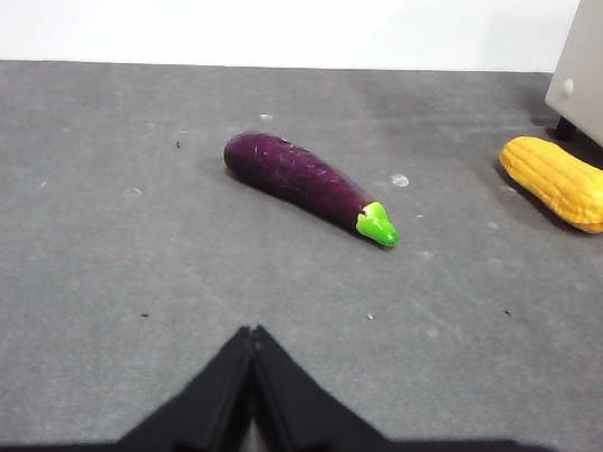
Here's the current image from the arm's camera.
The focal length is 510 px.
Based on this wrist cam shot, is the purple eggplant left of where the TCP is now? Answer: No.
